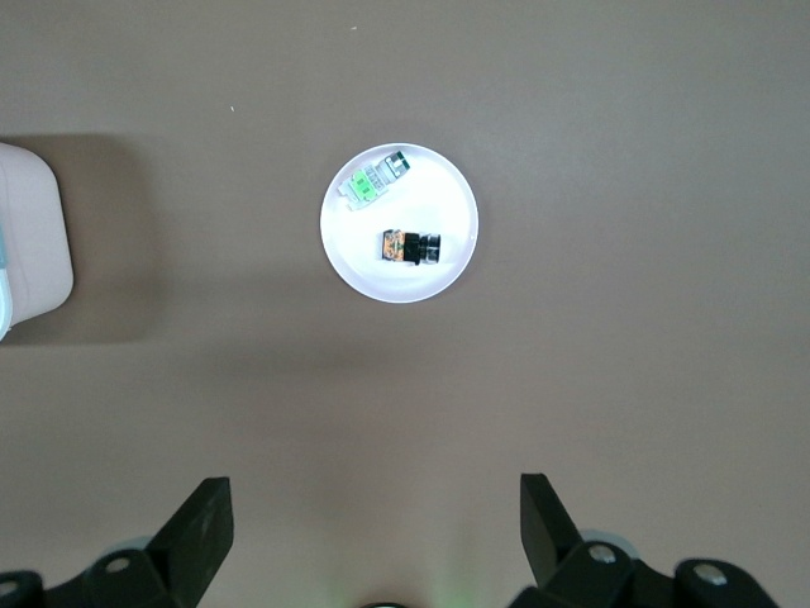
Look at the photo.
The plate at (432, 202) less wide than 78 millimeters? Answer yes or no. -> No.
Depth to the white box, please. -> 540 millimeters.
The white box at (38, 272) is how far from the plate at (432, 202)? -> 450 millimeters.
